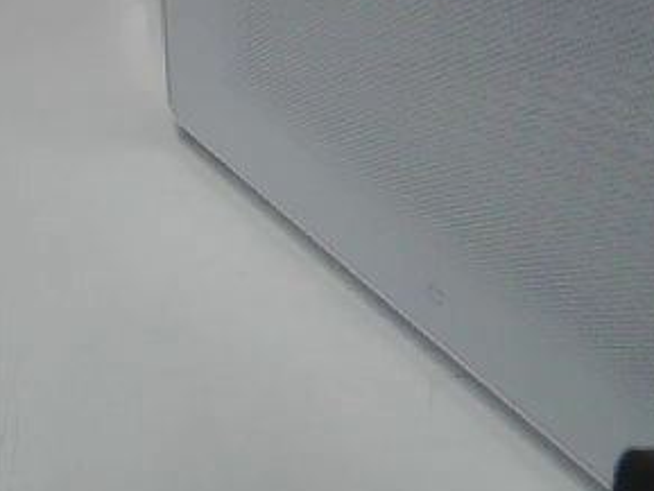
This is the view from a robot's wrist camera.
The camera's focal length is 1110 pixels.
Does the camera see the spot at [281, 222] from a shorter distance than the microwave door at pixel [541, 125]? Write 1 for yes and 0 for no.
0
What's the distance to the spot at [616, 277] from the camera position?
approximately 35.7 cm
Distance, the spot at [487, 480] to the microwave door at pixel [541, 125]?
approximately 14.1 cm
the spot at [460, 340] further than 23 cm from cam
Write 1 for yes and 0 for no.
1
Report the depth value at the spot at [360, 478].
approximately 41.7 cm
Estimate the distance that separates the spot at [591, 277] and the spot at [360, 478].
approximately 11.6 cm
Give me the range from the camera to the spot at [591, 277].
approximately 36.5 cm
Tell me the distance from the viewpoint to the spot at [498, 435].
approximately 43.4 cm
